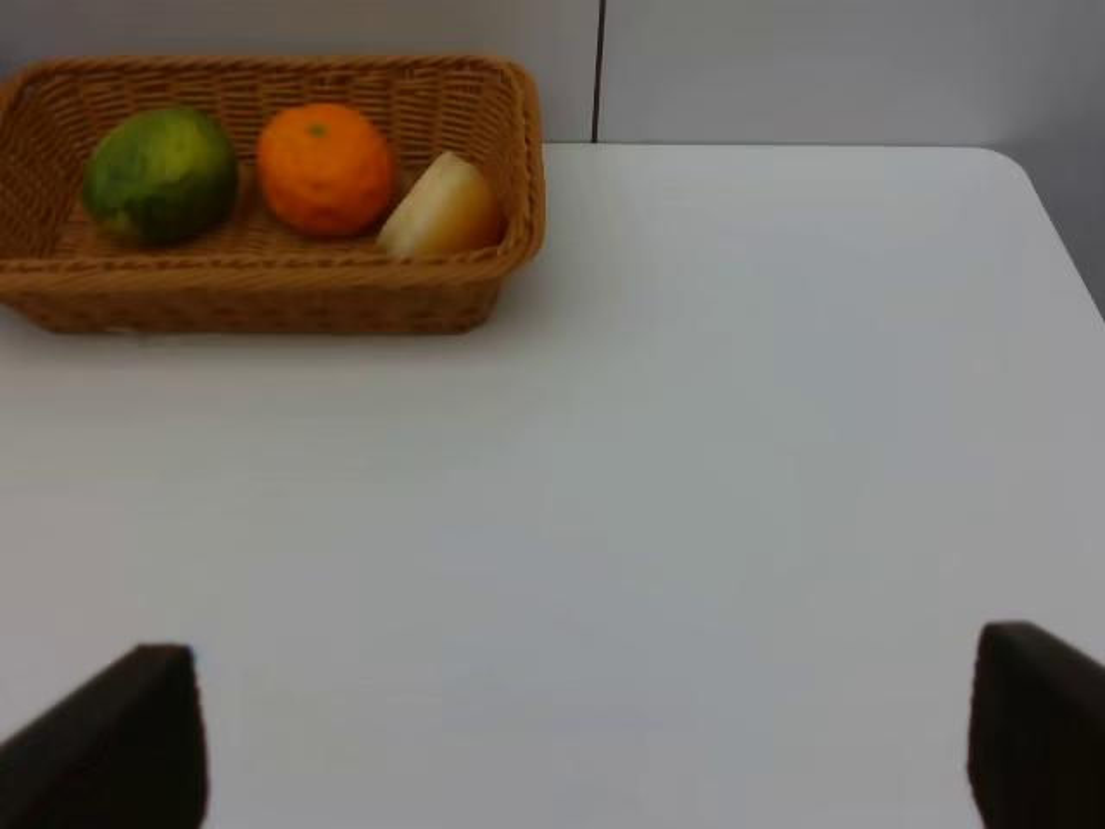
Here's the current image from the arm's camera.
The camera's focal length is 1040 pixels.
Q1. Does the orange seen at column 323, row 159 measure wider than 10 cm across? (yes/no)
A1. no

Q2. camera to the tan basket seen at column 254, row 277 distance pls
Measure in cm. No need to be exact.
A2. 47 cm

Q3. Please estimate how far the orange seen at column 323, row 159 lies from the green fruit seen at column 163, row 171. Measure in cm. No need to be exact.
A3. 8 cm

